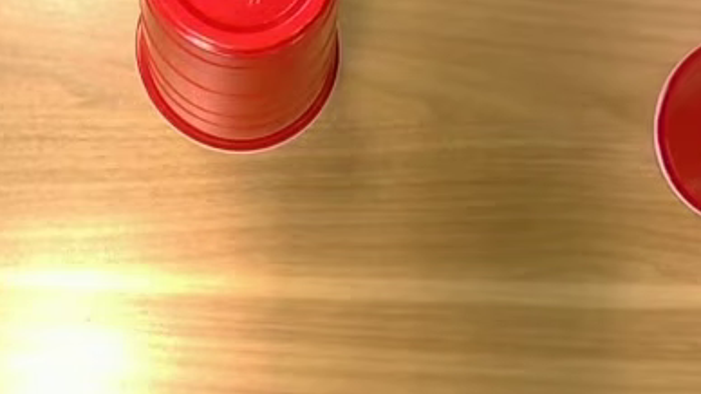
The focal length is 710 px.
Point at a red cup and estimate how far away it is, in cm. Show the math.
Pixel: (239, 49)
Edges: (141, 5), (336, 5)
Span in pixels = 336 - 141 = 195 px
Actual span ~ 6.4 cm
Depth = focal length * actual span / span in pixels = 710 * 6.4 / 195 = 23.3 cm
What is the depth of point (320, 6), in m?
0.227
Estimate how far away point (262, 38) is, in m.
0.226
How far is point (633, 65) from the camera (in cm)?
35.1
